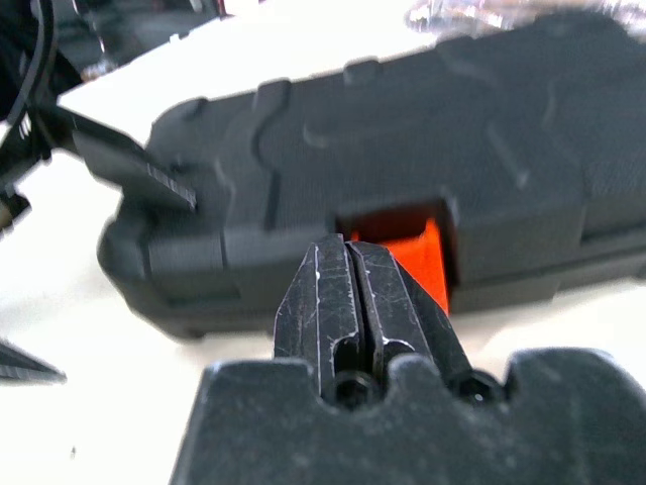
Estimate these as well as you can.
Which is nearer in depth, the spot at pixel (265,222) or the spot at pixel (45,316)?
the spot at pixel (265,222)
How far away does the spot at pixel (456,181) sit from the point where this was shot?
132mm
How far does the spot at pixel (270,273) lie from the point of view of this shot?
137mm
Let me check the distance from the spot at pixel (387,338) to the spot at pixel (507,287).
97mm
